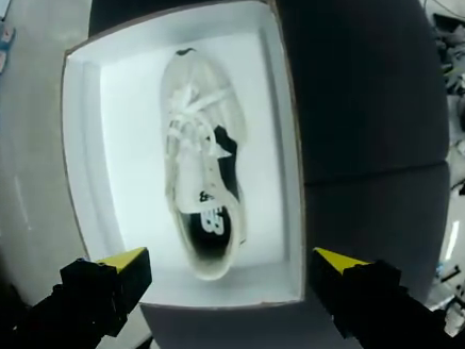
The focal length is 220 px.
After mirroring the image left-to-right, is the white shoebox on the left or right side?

Right

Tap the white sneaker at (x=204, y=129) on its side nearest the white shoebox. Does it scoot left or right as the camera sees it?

Right

